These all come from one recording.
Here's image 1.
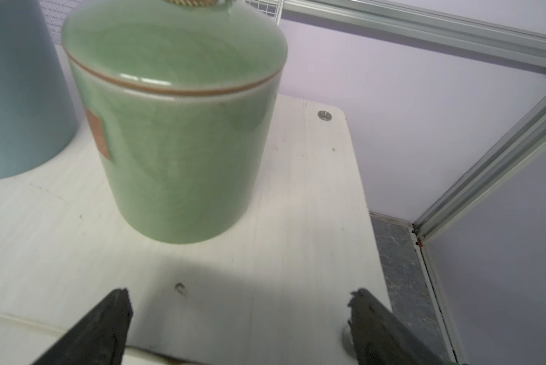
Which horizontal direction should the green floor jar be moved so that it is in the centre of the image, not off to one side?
right

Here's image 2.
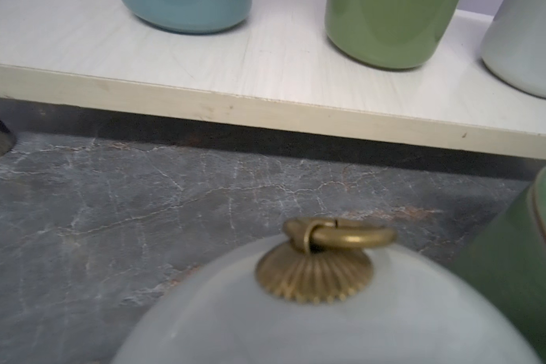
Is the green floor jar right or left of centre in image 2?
right

